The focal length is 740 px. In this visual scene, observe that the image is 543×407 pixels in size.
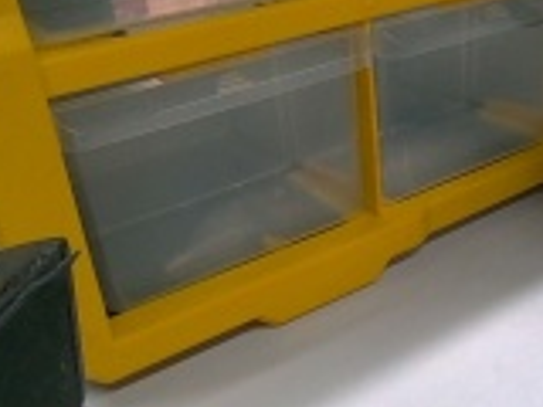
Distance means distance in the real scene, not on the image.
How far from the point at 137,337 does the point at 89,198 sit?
5.2 cm

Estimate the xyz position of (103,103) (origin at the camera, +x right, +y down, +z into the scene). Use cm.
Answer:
(-5.1, -3.0, 23.2)

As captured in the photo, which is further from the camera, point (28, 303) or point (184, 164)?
point (184, 164)

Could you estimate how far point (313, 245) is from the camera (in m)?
0.296

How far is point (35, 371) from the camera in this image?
0.278 ft

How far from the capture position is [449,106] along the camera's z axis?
320 mm

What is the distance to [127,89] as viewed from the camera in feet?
0.773

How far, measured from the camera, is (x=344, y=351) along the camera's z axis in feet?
0.889

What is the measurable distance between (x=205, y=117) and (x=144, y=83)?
0.091 ft

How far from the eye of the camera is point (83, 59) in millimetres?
224

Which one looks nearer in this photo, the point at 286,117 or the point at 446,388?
the point at 446,388

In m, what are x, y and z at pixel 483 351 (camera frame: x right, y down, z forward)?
(0.077, 0.054, 0.260)

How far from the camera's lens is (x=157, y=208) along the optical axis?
263mm

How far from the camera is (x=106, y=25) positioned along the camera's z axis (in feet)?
0.766

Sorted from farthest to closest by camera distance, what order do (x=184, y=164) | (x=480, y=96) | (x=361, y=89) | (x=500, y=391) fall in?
(x=480, y=96)
(x=361, y=89)
(x=184, y=164)
(x=500, y=391)

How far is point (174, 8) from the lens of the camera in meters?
0.243

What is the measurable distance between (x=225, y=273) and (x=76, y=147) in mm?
81

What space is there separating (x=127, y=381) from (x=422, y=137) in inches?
6.19

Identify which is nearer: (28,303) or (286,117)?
(28,303)

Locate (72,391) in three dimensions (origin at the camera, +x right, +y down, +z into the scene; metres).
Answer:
(-0.024, 0.023, 0.093)

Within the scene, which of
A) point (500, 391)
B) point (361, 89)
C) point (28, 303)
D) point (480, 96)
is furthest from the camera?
point (480, 96)

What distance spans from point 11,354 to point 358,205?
0.779ft

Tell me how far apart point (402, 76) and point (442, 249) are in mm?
80
